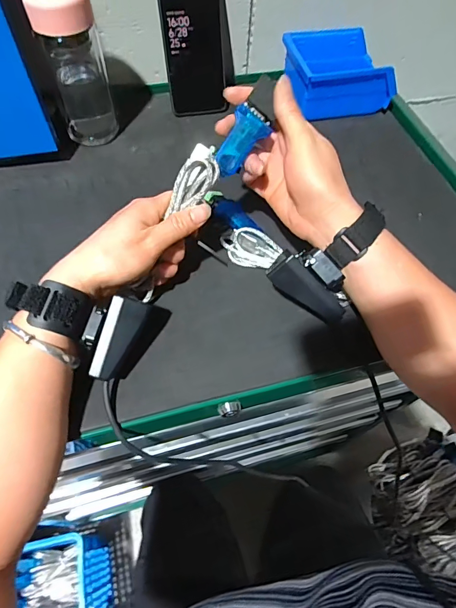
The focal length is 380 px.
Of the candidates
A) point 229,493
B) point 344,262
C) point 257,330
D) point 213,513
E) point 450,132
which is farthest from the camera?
point 450,132

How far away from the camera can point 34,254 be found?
404 mm

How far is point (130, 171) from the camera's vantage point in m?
0.475

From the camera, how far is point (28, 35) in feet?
1.291

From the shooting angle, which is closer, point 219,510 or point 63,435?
point 63,435

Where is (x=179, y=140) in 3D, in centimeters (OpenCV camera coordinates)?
(-6.4, -21.5, 50.6)

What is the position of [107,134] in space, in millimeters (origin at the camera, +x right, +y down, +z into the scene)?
(-162, -228, 515)

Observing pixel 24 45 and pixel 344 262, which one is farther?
pixel 24 45

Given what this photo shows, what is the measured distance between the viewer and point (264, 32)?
0.549 meters

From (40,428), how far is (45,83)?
38.6 cm

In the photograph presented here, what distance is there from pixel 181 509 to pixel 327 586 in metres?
0.435

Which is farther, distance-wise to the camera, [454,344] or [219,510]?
[219,510]

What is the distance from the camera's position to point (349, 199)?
1.037 ft

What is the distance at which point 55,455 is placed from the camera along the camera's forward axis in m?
0.282

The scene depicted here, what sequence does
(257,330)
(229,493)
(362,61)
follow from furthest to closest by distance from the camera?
(229,493) > (362,61) > (257,330)

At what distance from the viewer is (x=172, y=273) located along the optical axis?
1.159ft

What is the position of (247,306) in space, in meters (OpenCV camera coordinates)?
(0.019, 0.003, 0.374)

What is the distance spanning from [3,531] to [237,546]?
62.0 cm

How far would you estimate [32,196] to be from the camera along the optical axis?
0.445 metres

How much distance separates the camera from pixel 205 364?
34.9 centimetres

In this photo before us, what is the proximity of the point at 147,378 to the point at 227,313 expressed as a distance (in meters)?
0.096

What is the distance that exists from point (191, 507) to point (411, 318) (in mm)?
548

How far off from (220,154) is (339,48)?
0.344m
